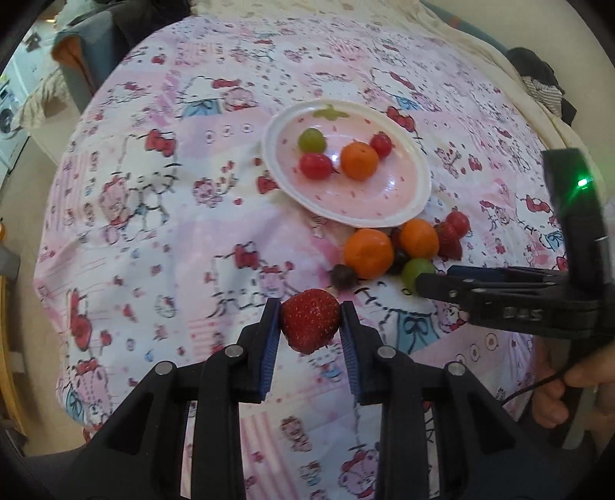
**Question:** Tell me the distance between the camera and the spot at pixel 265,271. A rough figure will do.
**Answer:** about 191 mm

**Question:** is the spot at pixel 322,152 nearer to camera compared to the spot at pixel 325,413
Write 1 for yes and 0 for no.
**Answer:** 0

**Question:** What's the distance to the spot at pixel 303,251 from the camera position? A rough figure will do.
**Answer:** about 204 mm

